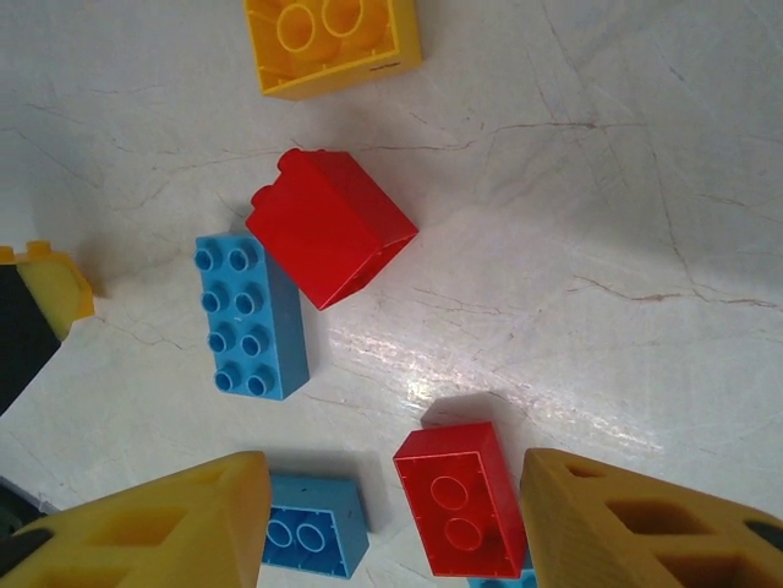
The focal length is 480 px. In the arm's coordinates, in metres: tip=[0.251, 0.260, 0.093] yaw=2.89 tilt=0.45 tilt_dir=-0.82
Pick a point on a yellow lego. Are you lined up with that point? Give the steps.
Yellow lego: pixel (316, 48)
Going straight down, the gripper lands at: (481, 347)
Error right in the picture ≈ -0.047 m
Error up in the picture ≈ 0.095 m
Picture right, in the arm's axes = (cos(yaw), sin(yaw)) = (cos(2.89), sin(2.89)) = (-0.969, 0.249)
Picture up, in the arm's axes = (-sin(yaw), cos(yaw)) = (-0.249, -0.969)
Move = error right × picture right + error up × picture up = -0.047 × (-0.969, 0.249) + 0.095 × (-0.249, -0.969) = (0.022, -0.104) m
Goal = tip + move = (0.251, 0.260) + (0.022, -0.104) = (0.273, 0.156) m
Length of the move = √(0.022² + (-0.104)²) = 0.106 m
Lined up (within 0.02 m)? 0.106 ≥ 0.02, so no
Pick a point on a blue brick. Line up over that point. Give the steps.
Blue brick: pixel (248, 299)
Going straight down, the gripper lands at: (481, 347)
Error right in the picture ≈ -0.083 m
Error up in the picture ≈ 0.015 m
Picture right, in the arm's axes = (cos(yaw), sin(yaw)) = (cos(2.89), sin(2.89)) = (-0.969, 0.249)
Picture up, in the arm's axes = (-sin(yaw), cos(yaw)) = (-0.249, -0.969)
Move = error right × picture right + error up × picture up = -0.083 × (-0.969, 0.249) + 0.015 × (-0.249, -0.969) = (0.077, -0.035) m
Goal = tip + move = (0.251, 0.260) + (0.077, -0.035) = (0.328, 0.225) m
Length of the move = √(0.077² + (-0.035)²) = 0.085 m
Lined up already (within 0.02 m)? 0.085 ≥ 0.02, so no
